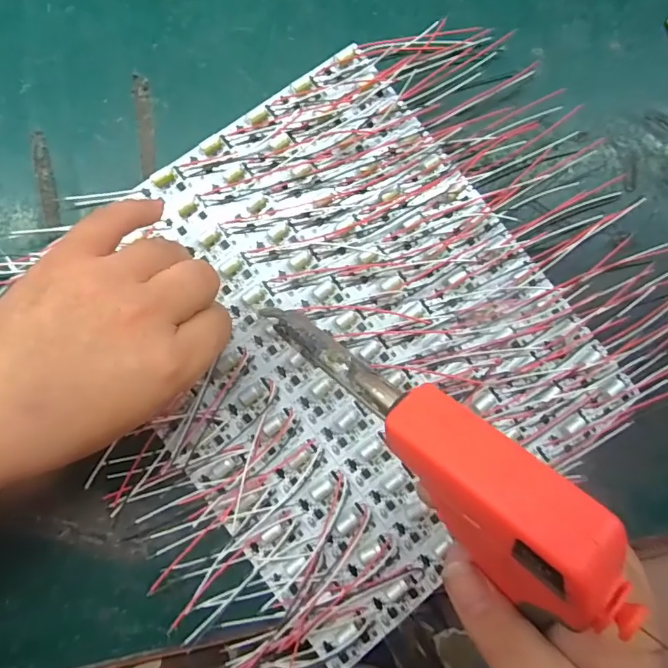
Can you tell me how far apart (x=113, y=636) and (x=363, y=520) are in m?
0.146

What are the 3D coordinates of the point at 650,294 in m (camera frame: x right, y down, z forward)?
(0.196, -0.026, 0.300)

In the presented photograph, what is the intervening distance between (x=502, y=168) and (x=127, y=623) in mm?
346

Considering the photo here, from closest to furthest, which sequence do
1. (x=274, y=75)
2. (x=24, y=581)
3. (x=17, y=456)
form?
(x=17, y=456)
(x=24, y=581)
(x=274, y=75)

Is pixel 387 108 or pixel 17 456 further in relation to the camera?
pixel 387 108

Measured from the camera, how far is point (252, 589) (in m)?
0.278

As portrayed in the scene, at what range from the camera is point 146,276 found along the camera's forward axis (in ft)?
0.679

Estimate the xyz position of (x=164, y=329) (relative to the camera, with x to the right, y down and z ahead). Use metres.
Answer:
(-0.071, -0.003, 0.201)

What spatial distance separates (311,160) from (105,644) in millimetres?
294

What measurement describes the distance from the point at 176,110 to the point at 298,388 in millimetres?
189

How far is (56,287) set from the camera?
0.631 feet

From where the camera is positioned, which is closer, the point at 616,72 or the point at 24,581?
the point at 24,581

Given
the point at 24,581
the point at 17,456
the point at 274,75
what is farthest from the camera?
the point at 274,75

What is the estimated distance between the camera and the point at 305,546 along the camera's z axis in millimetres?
282

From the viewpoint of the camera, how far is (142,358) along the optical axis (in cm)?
19.3

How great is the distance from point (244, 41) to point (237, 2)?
0.028 meters

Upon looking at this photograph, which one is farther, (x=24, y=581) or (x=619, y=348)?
(x=619, y=348)

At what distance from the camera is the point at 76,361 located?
7.33 inches

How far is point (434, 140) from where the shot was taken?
303mm

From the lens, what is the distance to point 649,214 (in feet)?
1.024

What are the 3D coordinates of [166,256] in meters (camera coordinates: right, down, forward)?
(-0.080, -0.038, 0.224)

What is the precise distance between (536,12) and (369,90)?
14.0cm

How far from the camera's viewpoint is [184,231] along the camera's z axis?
0.930 ft
